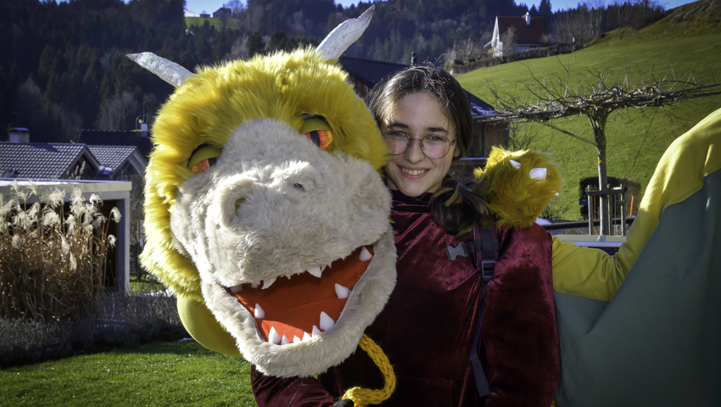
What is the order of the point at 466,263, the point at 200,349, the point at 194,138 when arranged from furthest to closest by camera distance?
the point at 200,349 > the point at 466,263 > the point at 194,138

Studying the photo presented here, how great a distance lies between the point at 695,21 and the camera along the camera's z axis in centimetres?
874

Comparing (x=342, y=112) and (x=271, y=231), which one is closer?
(x=271, y=231)

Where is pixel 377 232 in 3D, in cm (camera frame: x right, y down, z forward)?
(5, 8, 118)

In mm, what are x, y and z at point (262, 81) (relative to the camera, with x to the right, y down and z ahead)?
(-266, -331, 1240)

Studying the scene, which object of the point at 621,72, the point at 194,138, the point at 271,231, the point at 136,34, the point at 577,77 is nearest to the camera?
the point at 271,231

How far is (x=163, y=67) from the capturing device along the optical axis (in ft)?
4.63

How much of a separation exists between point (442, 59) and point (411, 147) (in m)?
0.97

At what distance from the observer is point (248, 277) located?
3.32 feet

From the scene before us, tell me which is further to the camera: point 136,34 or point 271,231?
point 136,34

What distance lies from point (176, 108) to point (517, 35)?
6922 centimetres

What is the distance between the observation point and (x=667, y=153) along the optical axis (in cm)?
136

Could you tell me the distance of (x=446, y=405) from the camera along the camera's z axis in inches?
53.6

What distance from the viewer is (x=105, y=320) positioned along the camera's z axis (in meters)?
5.59

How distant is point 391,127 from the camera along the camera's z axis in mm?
1581

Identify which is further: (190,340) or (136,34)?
(136,34)

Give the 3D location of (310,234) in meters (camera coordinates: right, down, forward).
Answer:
(-0.11, 0.07, 1.01)

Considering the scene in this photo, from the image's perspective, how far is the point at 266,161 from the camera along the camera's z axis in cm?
110

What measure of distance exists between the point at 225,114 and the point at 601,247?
3.61 metres

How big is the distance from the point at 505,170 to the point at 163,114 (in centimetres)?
104

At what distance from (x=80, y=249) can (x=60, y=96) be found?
171ft

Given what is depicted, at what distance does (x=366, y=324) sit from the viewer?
1135mm

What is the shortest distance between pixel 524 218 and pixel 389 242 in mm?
443
